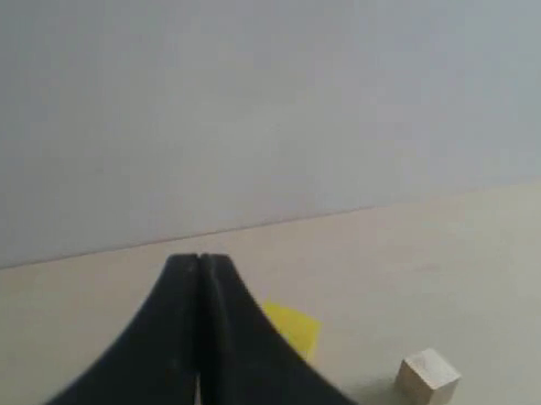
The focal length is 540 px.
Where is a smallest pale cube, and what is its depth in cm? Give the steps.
Pixel: (429, 381)
Opposite edges: (404, 358), (447, 401)
Size in pixels = sqrt((447 - 404)^2 + (401 - 358)^2) = 61 px
Physical size: about 5.7 cm
Distance from the camera = focal length * physical size / size in pixels = 540 * 5.7 / 61 = 50.5 cm
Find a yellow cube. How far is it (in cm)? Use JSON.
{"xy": [294, 329], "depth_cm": 53.9}
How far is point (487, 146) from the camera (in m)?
0.85
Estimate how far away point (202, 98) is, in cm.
63.5
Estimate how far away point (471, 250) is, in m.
0.76
